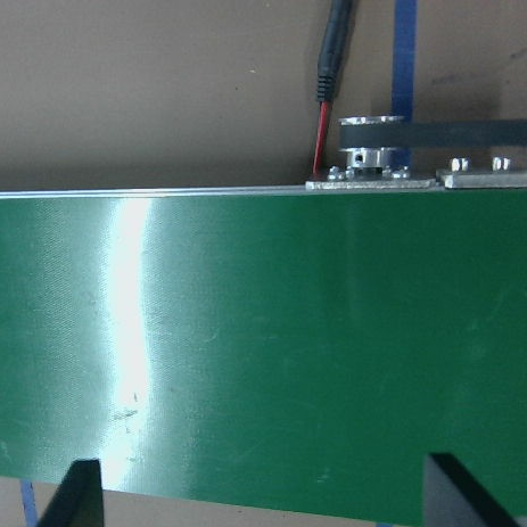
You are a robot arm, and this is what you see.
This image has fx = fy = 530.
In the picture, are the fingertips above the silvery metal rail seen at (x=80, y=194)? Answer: no
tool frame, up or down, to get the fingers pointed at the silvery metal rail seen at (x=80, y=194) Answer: up
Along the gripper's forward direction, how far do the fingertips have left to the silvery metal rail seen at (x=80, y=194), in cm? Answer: 8.1 cm
